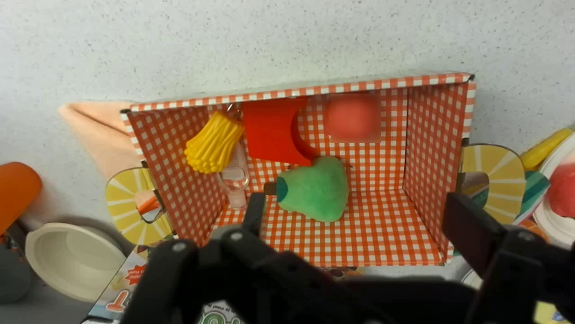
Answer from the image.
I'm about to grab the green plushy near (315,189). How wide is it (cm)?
It measures about 5.5 cm.
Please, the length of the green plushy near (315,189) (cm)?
Looks like 7.9 cm.
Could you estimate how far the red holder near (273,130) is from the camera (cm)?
Its depth is about 32.3 cm.
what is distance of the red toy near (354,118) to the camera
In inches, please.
The red toy near (354,118) sits about 11.4 in away.
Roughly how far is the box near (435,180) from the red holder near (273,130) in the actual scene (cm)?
Roughly 15.7 cm.
